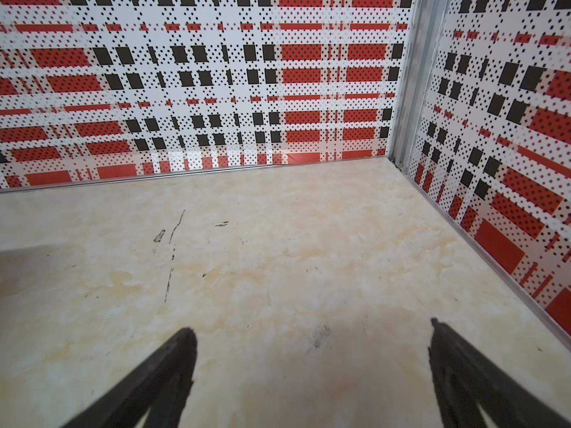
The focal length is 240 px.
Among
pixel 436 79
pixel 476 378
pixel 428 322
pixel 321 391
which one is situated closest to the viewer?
pixel 476 378

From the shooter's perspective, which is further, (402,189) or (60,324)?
(402,189)

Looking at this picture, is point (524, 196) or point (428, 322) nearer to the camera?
point (428, 322)

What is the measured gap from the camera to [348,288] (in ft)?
0.810

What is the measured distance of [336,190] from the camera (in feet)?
1.292

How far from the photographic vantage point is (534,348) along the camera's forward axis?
184 mm

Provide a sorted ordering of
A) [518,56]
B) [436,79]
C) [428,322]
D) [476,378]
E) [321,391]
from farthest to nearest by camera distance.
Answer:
[436,79] → [518,56] → [428,322] → [321,391] → [476,378]

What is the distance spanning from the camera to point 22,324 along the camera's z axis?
257 millimetres

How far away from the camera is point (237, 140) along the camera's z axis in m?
0.469

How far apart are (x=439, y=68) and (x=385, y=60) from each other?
94mm

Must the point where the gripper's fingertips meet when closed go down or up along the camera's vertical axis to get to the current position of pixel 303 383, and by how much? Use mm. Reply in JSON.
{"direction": "down", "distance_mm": 74}

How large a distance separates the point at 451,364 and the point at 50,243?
18.21 inches

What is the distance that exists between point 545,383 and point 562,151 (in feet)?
0.683

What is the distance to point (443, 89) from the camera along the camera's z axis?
36.2cm

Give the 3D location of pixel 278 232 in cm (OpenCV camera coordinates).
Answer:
(-0.8, 2.3, 32.6)

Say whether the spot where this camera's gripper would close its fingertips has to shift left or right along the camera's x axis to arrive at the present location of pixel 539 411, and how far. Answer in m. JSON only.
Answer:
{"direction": "right", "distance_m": 0.051}

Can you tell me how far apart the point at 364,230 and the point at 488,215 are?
0.595ft

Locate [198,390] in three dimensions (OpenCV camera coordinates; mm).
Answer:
(-65, 126, 194)

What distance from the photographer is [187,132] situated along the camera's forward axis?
0.454 m

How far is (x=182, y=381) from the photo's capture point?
9.3 centimetres

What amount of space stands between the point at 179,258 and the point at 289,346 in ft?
0.560

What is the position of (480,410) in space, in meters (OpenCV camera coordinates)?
(0.065, 0.061, 0.075)

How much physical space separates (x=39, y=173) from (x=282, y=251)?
1.535ft

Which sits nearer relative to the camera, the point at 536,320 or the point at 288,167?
the point at 536,320

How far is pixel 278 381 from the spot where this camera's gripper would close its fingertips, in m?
0.121

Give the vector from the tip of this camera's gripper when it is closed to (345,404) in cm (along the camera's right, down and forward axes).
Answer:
(3.6, 8.1, 7.8)

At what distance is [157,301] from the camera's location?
0.853 ft
